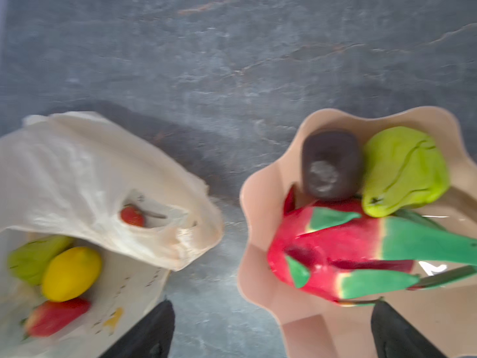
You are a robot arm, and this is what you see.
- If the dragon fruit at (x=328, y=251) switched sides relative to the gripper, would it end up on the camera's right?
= no
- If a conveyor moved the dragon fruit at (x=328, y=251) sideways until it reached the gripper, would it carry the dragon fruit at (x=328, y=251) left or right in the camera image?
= left
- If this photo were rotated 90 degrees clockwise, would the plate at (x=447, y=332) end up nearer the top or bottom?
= bottom
